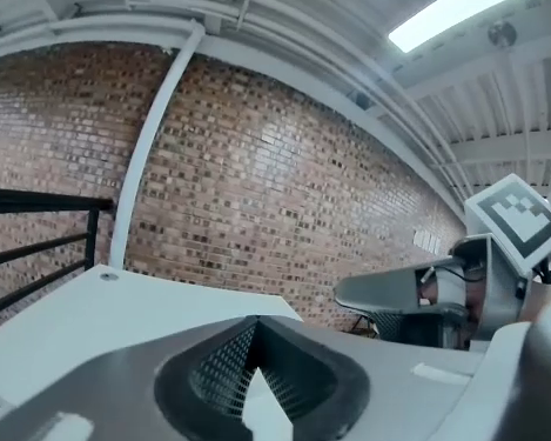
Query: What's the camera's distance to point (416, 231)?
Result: 2.358 metres.
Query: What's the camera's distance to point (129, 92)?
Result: 0.965 metres.
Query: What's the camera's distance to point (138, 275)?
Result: 0.540 metres.
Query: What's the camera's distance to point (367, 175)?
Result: 1.868 metres.
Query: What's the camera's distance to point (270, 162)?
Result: 1.440 metres.
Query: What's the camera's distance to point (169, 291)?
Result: 0.530 metres.
